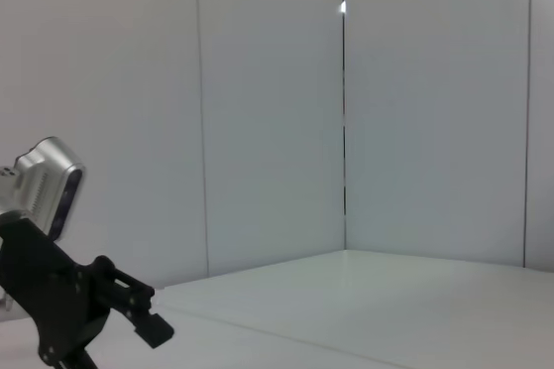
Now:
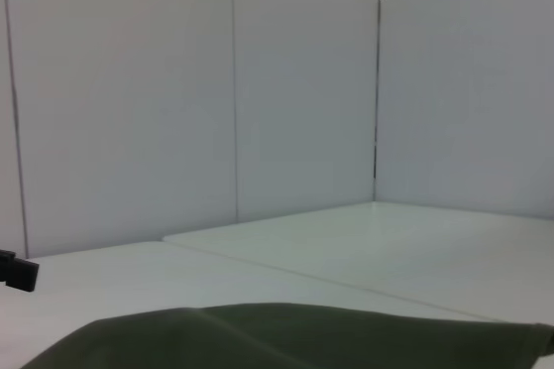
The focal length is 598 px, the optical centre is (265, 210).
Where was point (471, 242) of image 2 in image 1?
[436, 292]
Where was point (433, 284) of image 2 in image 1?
[395, 339]
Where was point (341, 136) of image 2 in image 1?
[310, 186]
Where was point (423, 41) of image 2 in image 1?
[386, 94]
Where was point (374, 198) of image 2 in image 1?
[345, 247]
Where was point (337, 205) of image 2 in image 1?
[309, 254]
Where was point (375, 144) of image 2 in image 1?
[344, 192]
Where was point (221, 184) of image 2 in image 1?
[191, 237]
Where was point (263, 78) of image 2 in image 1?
[231, 133]
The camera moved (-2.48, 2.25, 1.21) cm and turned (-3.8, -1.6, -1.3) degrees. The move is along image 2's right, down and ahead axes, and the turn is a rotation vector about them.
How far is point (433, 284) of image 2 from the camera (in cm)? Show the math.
Match in image 1: (395, 339)
Lens distortion: small
Without the rotation = (395, 339) rotated by (3.8, 1.6, 1.3) degrees = (408, 302)
Shift in x = 408 − 433 = -25 px
Pixels from centre = 408 − 265 = 143 px
Depth = (focal length × move right − pixels from centre × move ahead) / shift = (598 × (-2.48) − 143 × 1.21) / (-25) = (-1483.04 − 173.03) / (-25) = -1656.07 / (-25) = 66.2 cm
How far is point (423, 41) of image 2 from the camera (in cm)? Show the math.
Match in image 1: (386, 94)
Lens distortion: small
Without the rotation = (386, 94) rotated by (3.8, 1.6, 1.3) degrees = (409, 54)
Shift in x = 409 − 423 = -14 px
Pixels from centre = 409 − 265 = 144 px
Depth = (focal length × move right − pixels from centre × move ahead) / shift = (598 × (-2.48) − 144 × 1.21) / (-14) = (-1483.04 − 174.24) / (-14) = -1657.28 / (-14) = 118.4 cm
